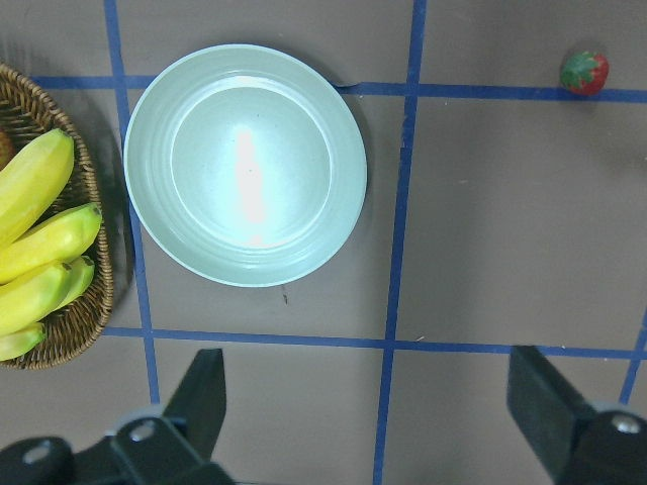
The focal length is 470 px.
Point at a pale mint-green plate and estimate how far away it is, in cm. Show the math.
Location: (246, 159)
Edge pixels: (128, 129), (362, 201)
Apparent size = √((362 − 128)² + (201 − 129)²) = 245 px
True size ≈ 19.5 cm
Distance = focal length × true size / apparent size = 470 × 19.5 / 245 = 37.4 cm
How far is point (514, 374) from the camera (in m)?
0.14
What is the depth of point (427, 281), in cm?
43.5
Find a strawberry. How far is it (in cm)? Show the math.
Location: (584, 71)
Edge pixels: (581, 94), (587, 51)
Apparent size = √((587 − 581)² + (94 − 51)²) = 43 px
True size ≈ 3.0 cm
Distance = focal length × true size / apparent size = 470 × 3.0 / 43 = 32.8 cm
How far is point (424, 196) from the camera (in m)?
0.41
